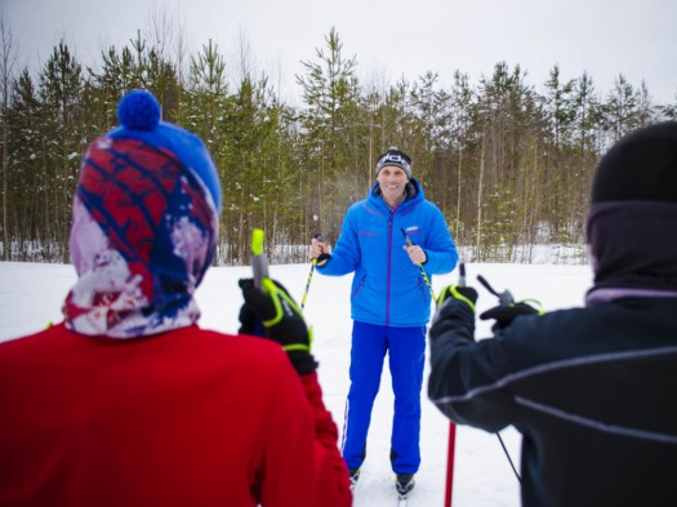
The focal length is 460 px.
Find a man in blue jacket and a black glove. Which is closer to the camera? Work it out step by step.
Man in blue jacket: pixel (390, 303), depth ≈ 220.0 cm
Black glove: pixel (276, 320), depth ≈ 84.9 cm
Comparison: 84.9 < 220.0
Answer: black glove
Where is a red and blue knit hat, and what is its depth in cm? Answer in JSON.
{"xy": [142, 225], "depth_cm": 67.3}
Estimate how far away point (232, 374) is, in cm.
67.7
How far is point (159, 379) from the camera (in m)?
0.650
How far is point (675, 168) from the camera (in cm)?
81.3
